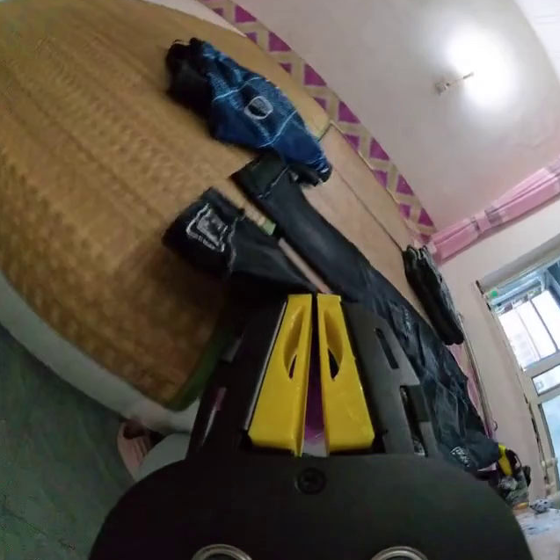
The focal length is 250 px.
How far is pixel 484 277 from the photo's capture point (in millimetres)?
1734

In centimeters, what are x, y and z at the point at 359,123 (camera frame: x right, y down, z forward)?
(68.7, -147.5, 199.4)

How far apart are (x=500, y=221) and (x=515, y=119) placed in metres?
1.082

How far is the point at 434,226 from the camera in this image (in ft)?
7.988

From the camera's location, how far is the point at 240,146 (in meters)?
0.446

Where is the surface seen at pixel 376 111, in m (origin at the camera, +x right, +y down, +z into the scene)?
(0.829, -1.574, 1.883)

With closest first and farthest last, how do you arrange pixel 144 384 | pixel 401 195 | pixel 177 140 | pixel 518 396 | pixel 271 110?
pixel 144 384
pixel 177 140
pixel 271 110
pixel 518 396
pixel 401 195

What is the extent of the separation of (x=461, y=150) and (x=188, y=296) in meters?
2.759

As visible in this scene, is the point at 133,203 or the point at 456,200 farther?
the point at 456,200

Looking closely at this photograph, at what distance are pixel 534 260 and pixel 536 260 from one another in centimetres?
2.6

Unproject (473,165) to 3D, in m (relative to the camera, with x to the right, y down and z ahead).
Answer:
(1.899, -1.202, 1.873)

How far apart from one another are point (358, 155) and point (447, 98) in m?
1.037

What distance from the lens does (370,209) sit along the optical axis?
42.10 inches

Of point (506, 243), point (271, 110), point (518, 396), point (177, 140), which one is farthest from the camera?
point (506, 243)

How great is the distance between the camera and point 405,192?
90.75 inches

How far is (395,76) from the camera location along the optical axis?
1.618 meters

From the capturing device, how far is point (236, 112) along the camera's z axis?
399 mm

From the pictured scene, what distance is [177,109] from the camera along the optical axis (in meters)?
0.355

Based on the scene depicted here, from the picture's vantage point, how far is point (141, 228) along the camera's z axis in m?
0.222

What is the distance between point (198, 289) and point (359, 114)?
2430mm

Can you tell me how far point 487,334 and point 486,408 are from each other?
1.984ft

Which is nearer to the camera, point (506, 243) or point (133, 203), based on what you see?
point (133, 203)
